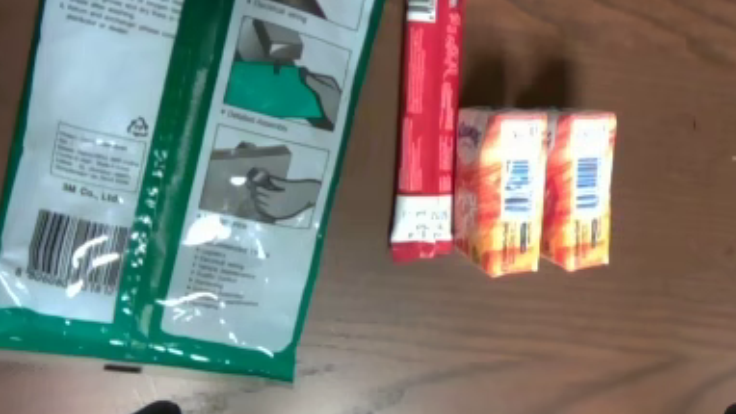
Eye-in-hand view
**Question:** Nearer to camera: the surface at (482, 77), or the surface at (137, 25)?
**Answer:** Between the surface at (482, 77) and the surface at (137, 25), the one more in the foreground is the surface at (137, 25).

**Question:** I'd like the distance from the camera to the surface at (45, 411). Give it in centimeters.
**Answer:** In camera coordinates, the surface at (45, 411) has a depth of 30.9 cm.

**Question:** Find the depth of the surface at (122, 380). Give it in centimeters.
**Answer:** Along the camera's viewing axis, the surface at (122, 380) is 31.2 cm out.

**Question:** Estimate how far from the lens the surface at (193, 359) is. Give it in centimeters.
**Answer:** Along the camera's viewing axis, the surface at (193, 359) is 30.2 cm out.

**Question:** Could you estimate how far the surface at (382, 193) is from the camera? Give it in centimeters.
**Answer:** From the viewpoint of this photo, the surface at (382, 193) is 31.8 cm away.

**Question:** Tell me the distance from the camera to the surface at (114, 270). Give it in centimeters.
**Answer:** Seen from the camera, the surface at (114, 270) lies at a depth of 28.6 cm.

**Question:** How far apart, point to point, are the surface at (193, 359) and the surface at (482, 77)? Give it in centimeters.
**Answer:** The actual distance between the surface at (193, 359) and the surface at (482, 77) is close to 19.6 cm.

